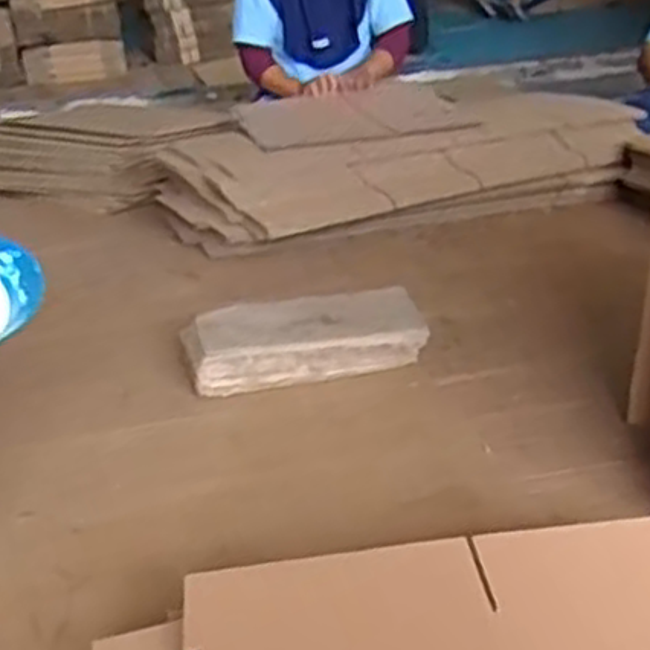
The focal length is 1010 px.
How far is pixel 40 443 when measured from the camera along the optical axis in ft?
4.91

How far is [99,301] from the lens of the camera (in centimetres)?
189.2

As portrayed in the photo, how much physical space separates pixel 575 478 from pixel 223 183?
1.01m

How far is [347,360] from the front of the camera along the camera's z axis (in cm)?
155.3

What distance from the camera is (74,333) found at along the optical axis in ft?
5.84

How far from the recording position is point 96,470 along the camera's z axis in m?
1.39

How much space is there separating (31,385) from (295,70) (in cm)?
131.2

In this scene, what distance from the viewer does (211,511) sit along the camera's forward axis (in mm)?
1245

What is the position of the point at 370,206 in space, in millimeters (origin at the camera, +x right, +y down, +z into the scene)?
(90, -234, 2114)

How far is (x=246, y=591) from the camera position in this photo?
38.39 inches

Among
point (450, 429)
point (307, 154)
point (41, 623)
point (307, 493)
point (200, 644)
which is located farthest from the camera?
point (307, 154)

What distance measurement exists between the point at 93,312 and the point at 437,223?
749 mm

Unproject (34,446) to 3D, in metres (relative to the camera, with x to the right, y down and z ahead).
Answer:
(-0.437, 0.182, 1.490)

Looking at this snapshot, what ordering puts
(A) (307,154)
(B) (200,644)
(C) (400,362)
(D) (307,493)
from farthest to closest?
1. (A) (307,154)
2. (C) (400,362)
3. (D) (307,493)
4. (B) (200,644)

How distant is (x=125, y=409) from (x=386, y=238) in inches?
30.59

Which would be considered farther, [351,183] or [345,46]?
[345,46]

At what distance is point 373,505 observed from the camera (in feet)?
4.09

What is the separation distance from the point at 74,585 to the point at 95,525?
11.1cm

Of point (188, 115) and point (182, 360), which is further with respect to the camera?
point (188, 115)

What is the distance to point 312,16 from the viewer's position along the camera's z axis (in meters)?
2.61

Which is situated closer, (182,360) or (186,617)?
(186,617)

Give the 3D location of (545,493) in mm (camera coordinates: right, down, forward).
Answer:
(276, 212, 1251)

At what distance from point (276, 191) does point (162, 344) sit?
0.46m
